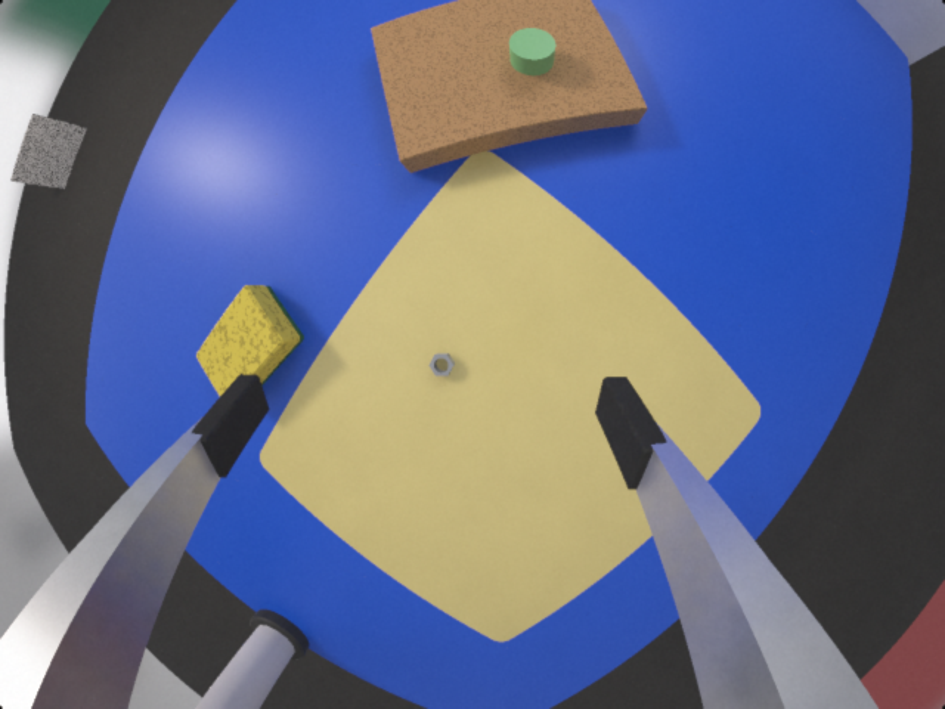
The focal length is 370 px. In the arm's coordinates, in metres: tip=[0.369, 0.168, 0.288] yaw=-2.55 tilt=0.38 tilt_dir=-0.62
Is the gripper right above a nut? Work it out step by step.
Nut: at (439, 371)
Spot straight below the gripper: (489, 332)
Offset right in the picture ≈ -0.037 m
Offset up in the picture ≈ -0.028 m
Picture right, in the arm's axes = (cos(yaw), sin(yaw)) = (cos(-2.55), sin(-2.55)) = (-0.830, -0.558)
Picture up, in the arm's axes = (-sin(yaw), cos(yaw)) = (0.558, -0.830)
Move = offset right × picture right + offset up × picture up = -0.037 × (-0.830, -0.558) + (-0.028) × (0.558, -0.830) = (0.015, 0.044) m
New position = tip + move = (0.369, 0.168) + (0.015, 0.044) = (0.384, 0.212) m
Distance to move = √(0.015² + 0.044²) = 0.046 m
Lined up (within 0.02 m)? 0.046 ≥ 0.02, so no
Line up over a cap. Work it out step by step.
Cap: at (532, 50)
Spot straight below the gripper: (489, 332)
Offset right in the picture ≈ 0.034 m
Offset up in the picture ≈ 0.203 m
Picture right, in the arm's axes = (cos(yaw), sin(yaw)) = (cos(-2.55), sin(-2.55)) = (-0.830, -0.558)
Picture up, in the arm's axes = (-sin(yaw), cos(yaw)) = (0.558, -0.830)
Move = offset right × picture right + offset up × picture up = 0.034 × (-0.830, -0.558) + 0.203 × (0.558, -0.830) = (0.085, -0.187) m
New position = tip + move = (0.369, 0.168) + (0.085, -0.187) = (0.454, -0.019) m
Distance to move = √(0.085² + (-0.187)²) = 0.205 m
Lined up already (within 0.02 m)? 0.205 ≥ 0.02, so no
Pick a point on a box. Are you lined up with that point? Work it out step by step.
Box: at (480, 87)
Spot straight below the gripper: (489, 332)
Offset right in the picture ≈ -0.004 m
Offset up in the picture ≈ 0.184 m
Picture right, in the arm's axes = (cos(yaw), sin(yaw)) = (cos(-2.55), sin(-2.55)) = (-0.830, -0.558)
Picture up, in the arm's axes = (-sin(yaw), cos(yaw)) = (0.558, -0.830)
Move = offset right × picture right + offset up × picture up = -0.004 × (-0.830, -0.558) + 0.184 × (0.558, -0.830) = (0.106, -0.150) m
New position = tip + move = (0.369, 0.168) + (0.106, -0.150) = (0.475, 0.018) m
Distance to move = √(0.106² + (-0.150)²) = 0.184 m
Lined up (within 0.02 m)? 0.184 ≥ 0.02, so no
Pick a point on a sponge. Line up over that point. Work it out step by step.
Sponge: at (250, 338)
Spot straight below the gripper: (489, 332)
Offset right in the picture ≈ -0.191 m
Offset up in the picture ≈ -0.002 m
Picture right, in the arm's axes = (cos(yaw), sin(yaw)) = (cos(-2.55), sin(-2.55)) = (-0.830, -0.558)
Picture up, in the arm's axes = (-sin(yaw), cos(yaw)) = (0.558, -0.830)
Move = offset right × picture right + offset up × picture up = -0.191 × (-0.830, -0.558) + (-0.002) × (0.558, -0.830) = (0.157, 0.108) m
New position = tip + move = (0.369, 0.168) + (0.157, 0.108) = (0.526, 0.276) m
Distance to move = √(0.157² + 0.108²) = 0.191 m
Lined up already (within 0.02 m)? 0.191 ≥ 0.02, so no
